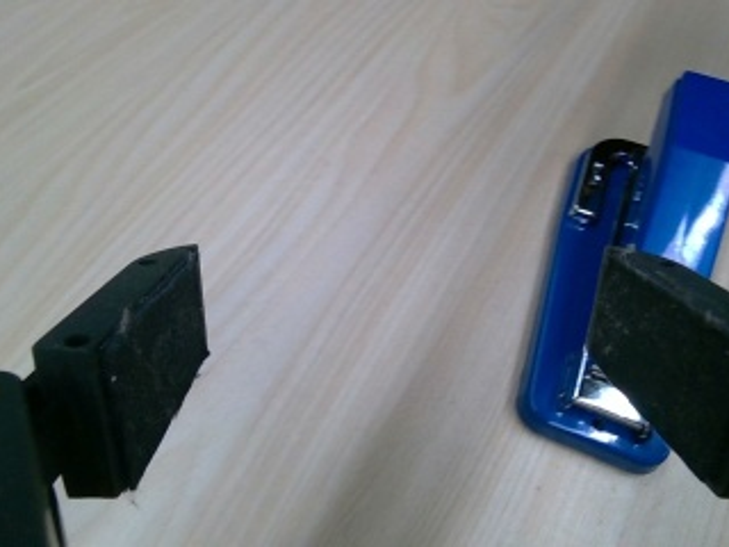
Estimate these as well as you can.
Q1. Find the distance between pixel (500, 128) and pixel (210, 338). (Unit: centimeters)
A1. 16.3 cm

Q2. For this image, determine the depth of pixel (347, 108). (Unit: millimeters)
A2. 243 mm

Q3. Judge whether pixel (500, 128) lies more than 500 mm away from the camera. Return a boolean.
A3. false

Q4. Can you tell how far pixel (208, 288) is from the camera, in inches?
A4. 7.7 in

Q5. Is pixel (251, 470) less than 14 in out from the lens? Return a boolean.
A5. true

